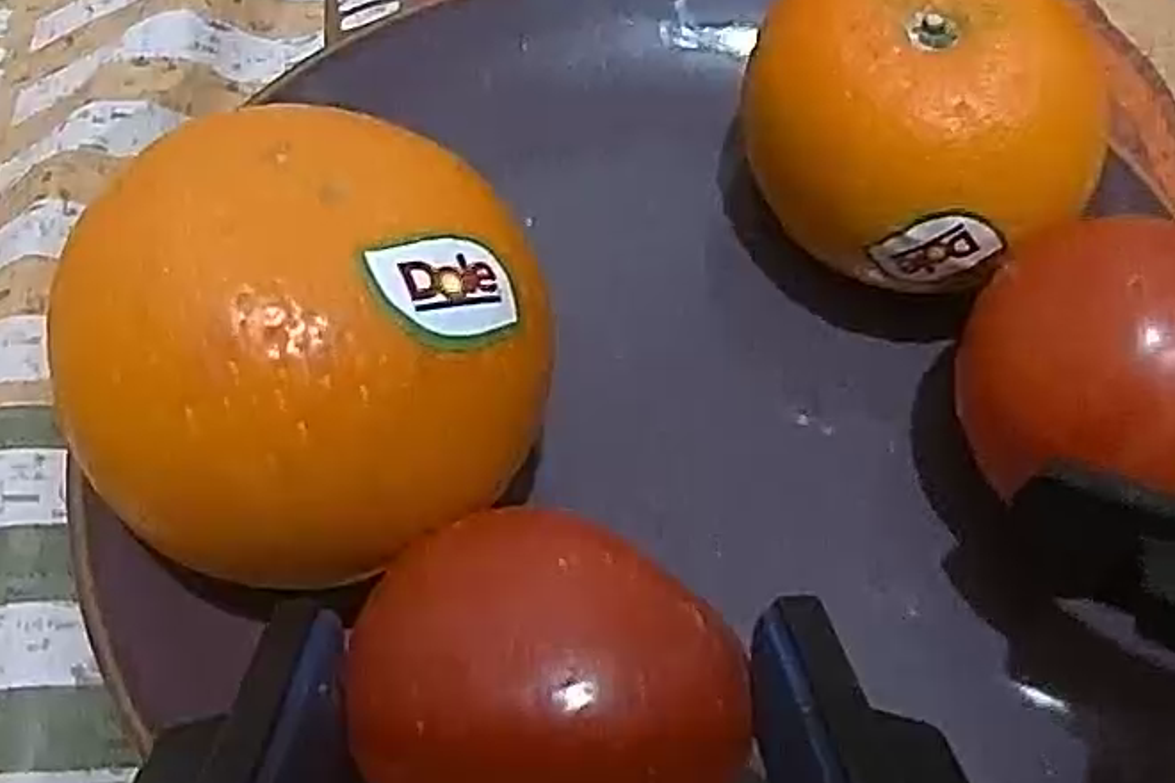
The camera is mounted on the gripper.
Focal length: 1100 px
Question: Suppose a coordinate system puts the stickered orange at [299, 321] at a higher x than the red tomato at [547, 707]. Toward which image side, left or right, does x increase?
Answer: left

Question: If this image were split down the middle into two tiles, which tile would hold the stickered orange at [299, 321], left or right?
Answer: left

